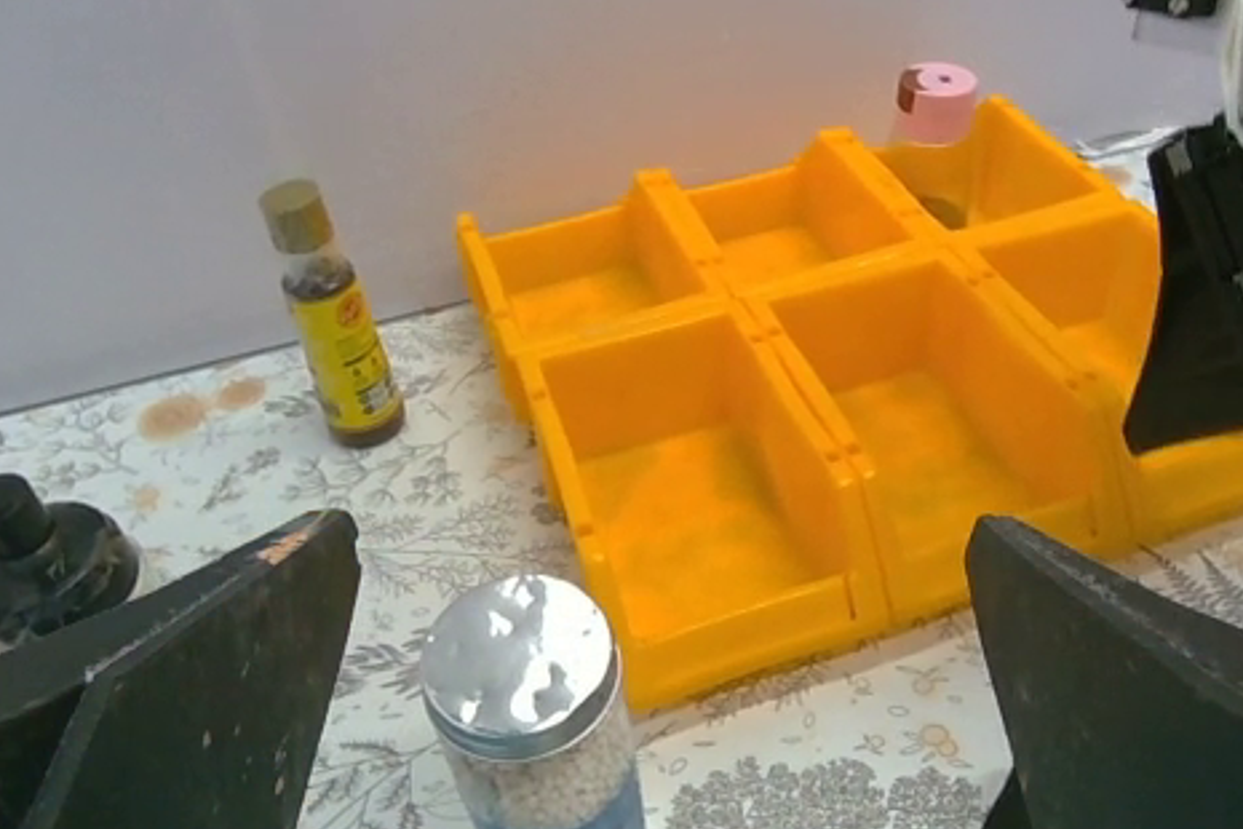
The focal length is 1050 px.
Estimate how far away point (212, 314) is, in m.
0.662
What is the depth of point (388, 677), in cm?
47.7
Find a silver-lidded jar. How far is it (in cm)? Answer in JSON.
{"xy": [522, 659], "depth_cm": 30.3}
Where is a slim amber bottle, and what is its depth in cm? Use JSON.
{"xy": [362, 402], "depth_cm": 56.7}
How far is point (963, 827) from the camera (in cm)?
41.0
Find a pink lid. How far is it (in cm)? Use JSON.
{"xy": [934, 94], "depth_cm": 63.4}
